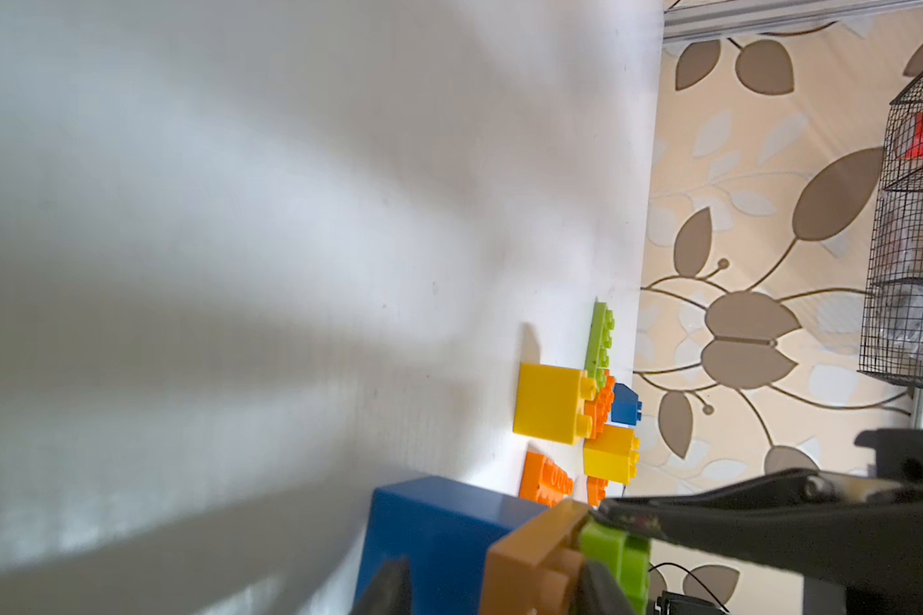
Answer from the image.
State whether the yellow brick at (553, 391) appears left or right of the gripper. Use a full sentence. In the photo, the yellow brick at (553, 391) is found to the right of the gripper.
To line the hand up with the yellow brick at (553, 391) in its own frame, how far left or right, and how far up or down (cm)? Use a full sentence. It's 2.7 cm to the right and 2.1 cm down in the gripper's frame.
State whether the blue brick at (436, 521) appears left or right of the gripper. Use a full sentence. In the photo, the blue brick at (436, 521) is found to the left of the gripper.
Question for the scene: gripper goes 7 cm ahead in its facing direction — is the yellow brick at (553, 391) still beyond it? Yes.
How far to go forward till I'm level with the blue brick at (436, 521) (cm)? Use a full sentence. The axial distance from the jaws to the blue brick at (436, 521) is 1.2 cm.
